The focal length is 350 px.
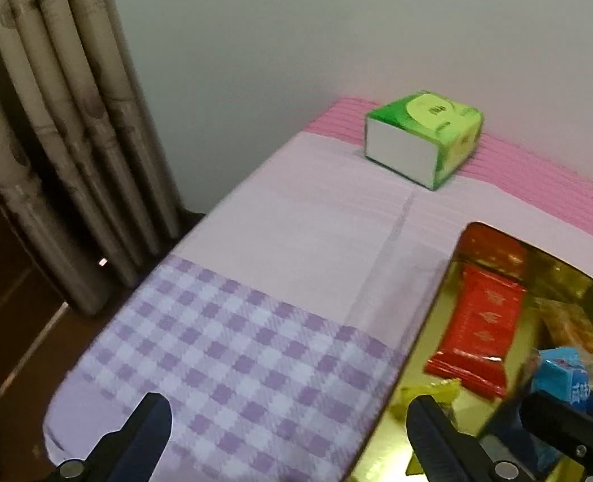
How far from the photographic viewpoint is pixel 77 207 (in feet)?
2.347

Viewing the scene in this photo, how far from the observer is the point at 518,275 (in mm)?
253

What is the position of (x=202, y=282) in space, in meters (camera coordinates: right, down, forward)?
(-0.080, 0.034, 0.287)

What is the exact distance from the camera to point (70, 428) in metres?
0.198

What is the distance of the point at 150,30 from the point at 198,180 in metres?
0.437

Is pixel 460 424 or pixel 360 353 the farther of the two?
pixel 360 353

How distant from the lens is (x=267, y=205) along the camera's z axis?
353 millimetres

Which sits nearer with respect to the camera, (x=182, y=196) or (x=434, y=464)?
(x=434, y=464)

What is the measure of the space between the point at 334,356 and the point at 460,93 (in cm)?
43.2

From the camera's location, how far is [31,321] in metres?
0.817

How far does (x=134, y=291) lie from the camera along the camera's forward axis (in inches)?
37.80

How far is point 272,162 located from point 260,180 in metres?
0.038

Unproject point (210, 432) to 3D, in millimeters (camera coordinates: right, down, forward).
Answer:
(-57, 124, 199)

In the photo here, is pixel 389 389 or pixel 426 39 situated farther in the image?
pixel 426 39

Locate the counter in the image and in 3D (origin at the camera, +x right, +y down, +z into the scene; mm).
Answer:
[241, 350], at (-40, 79, 241)

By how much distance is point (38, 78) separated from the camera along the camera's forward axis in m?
0.520

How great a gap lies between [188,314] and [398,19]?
0.474 meters

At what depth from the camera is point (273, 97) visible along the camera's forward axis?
626mm
